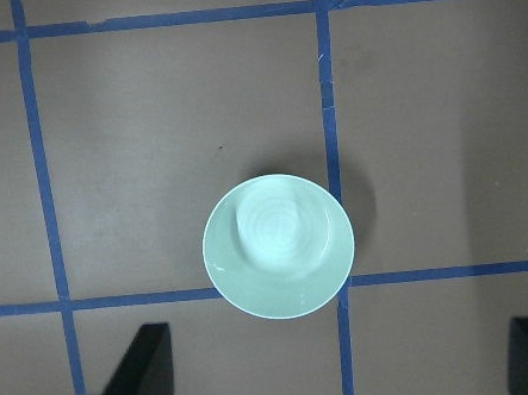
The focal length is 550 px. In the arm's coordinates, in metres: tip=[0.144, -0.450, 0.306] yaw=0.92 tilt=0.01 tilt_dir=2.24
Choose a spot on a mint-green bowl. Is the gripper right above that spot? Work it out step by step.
Mint-green bowl: at (278, 237)
Spot straight below the gripper: (310, 164)
Gap right in the picture ≈ -0.029 m
Gap up in the picture ≈ -0.063 m
Picture right, in the arm's axes = (cos(yaw), sin(yaw)) = (cos(0.92), sin(0.92)) = (0.606, 0.796)
Picture up, in the arm's axes = (-sin(yaw), cos(yaw)) = (-0.796, 0.606)
Move = gap right * picture right + gap up * picture up = -0.029 * (0.606, 0.796) + (-0.063) * (-0.796, 0.606) = (0.033, -0.061) m
Target = tip + move = (0.144, -0.450) + (0.033, -0.061) = (0.177, -0.511) m
Distance to move = sqrt(0.033^2 + (-0.061)^2) = 0.069 m
Lined up (within 0.02 m)? 0.069 >= 0.02, so no
